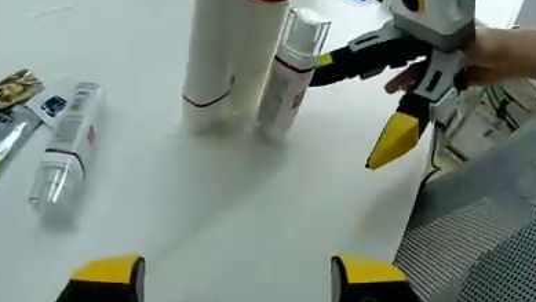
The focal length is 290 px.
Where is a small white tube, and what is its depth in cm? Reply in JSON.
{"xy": [305, 32], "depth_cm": 20.0}
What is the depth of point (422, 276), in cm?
19.1
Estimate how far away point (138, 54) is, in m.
0.34
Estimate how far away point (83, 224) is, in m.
0.17
